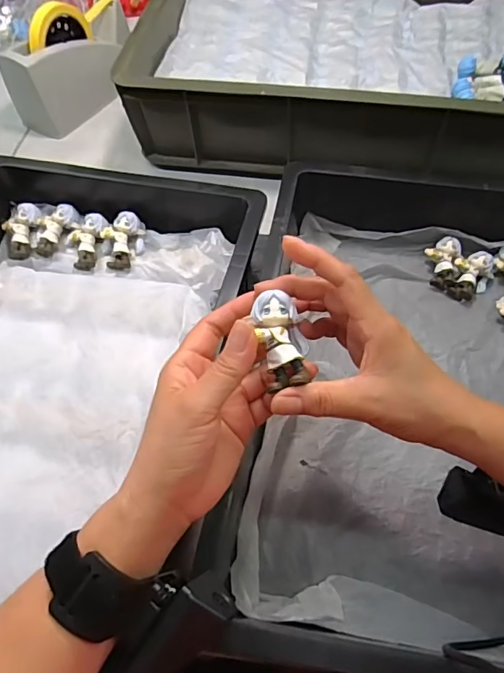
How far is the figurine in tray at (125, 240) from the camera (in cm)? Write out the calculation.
Edges: (122, 211), (122, 270)
Real size ≈ 6.3 cm
Size in the image = 270 - 211 = 59 px
Focal length ≈ 470 px
Depth = focal length × real size / size in the image = 470 × 6.3 / 59 = 50.2 cm
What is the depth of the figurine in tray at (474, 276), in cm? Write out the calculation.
Edges: (471, 253), (471, 300)
Real size ≈ 5.1 cm
Size in the image = 300 - 253 = 47 px
Depth = focal length × real size / size in the image = 470 × 5.1 / 47 = 51.0 cm
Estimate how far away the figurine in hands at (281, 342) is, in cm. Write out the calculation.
Edges: (267, 290), (292, 386)
Real size ≈ 5.9 cm
Size in the image = √((292 - 267)² + (386 - 290)²) = 99 px
Depth = focal length × real size / size in the image = 470 × 5.9 / 99 = 28.0 cm
